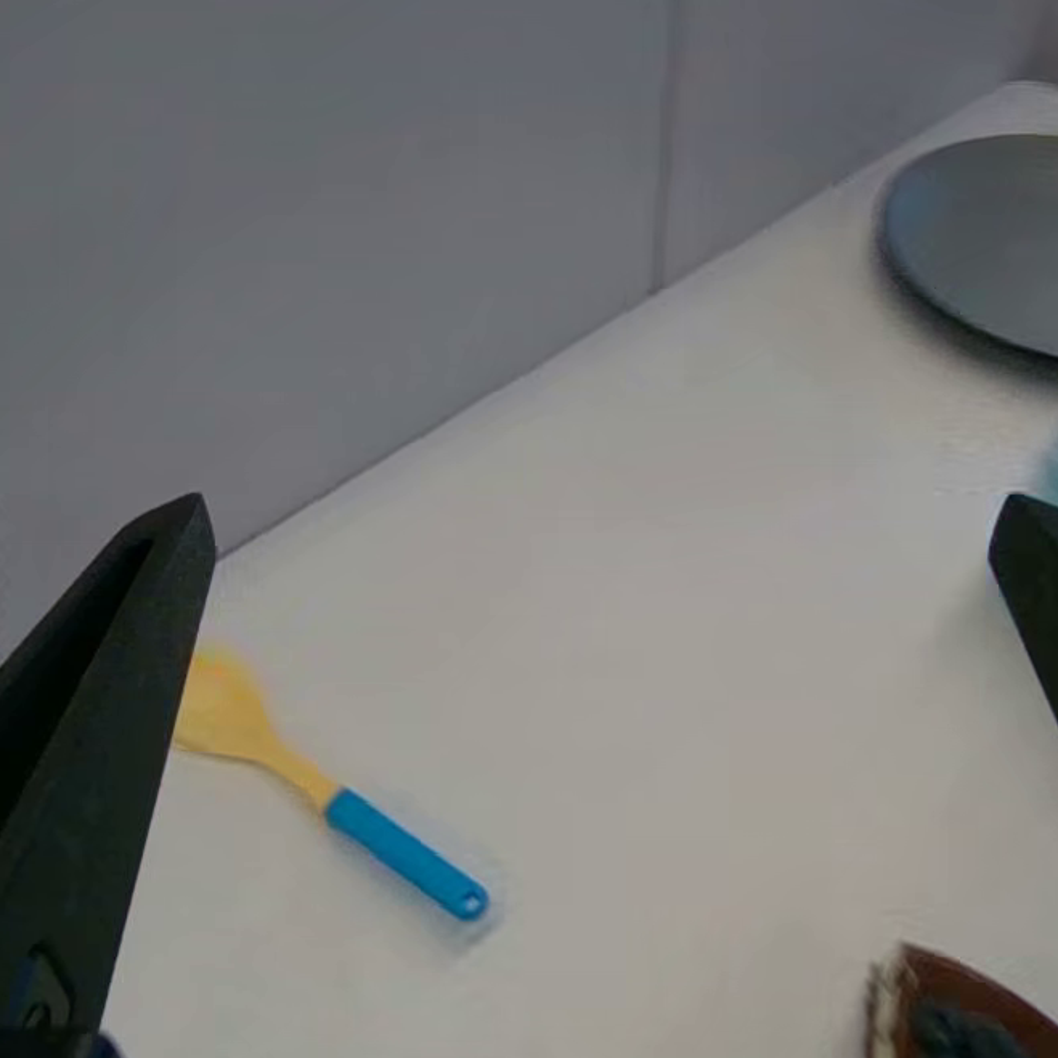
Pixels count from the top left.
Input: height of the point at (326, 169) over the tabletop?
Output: 162 millimetres
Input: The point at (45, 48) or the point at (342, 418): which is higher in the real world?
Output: The point at (45, 48)
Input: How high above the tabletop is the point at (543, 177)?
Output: 110 millimetres
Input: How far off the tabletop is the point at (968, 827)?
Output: 0 millimetres
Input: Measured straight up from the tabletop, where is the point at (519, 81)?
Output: 162 millimetres
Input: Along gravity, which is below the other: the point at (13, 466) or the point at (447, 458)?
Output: The point at (447, 458)
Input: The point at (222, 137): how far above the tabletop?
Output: 192 millimetres
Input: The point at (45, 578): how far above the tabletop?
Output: 47 millimetres
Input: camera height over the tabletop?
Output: 385 millimetres
